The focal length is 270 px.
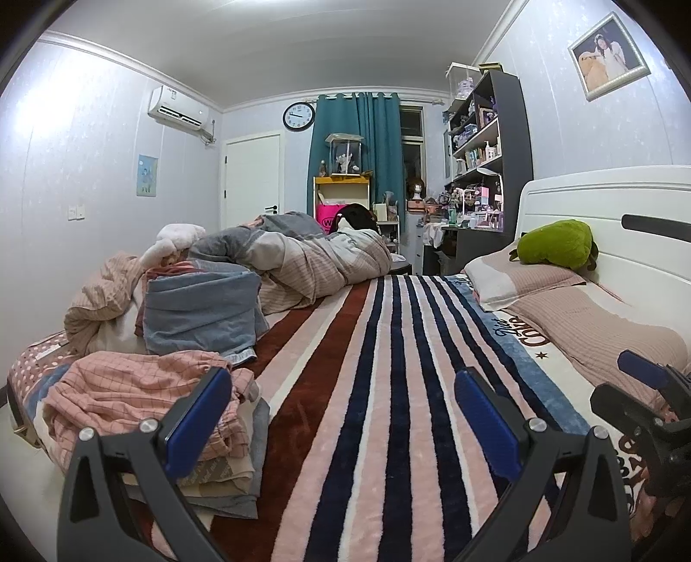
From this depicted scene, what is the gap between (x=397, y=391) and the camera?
0.453 m

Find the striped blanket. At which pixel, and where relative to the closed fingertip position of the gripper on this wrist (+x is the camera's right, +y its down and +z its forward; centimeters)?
[389, 389], offset (8.5, 14.6, 32.6)

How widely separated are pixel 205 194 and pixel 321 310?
294.3 centimetres

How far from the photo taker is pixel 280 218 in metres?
1.061

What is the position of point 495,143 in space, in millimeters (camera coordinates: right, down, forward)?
(1221, -1177, 1624)

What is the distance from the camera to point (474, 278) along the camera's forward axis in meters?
1.126

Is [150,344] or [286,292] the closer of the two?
[150,344]

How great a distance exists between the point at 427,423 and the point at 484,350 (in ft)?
1.077

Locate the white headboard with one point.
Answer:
(605, 199)

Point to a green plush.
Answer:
[553,242]

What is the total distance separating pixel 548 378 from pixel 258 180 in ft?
11.552

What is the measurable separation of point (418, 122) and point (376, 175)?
38.92 inches

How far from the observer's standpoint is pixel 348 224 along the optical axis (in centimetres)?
211.3

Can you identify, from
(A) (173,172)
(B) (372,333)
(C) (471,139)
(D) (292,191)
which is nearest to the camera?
(B) (372,333)

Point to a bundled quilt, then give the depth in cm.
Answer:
(311, 264), 89.2 cm

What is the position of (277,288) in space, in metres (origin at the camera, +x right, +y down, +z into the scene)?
(-0.212, -0.007, 0.842)

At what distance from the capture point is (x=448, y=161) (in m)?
2.641

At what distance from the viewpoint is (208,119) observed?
255.1 cm

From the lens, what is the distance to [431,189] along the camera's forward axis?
9.585 feet

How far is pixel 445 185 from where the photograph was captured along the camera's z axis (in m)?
2.822
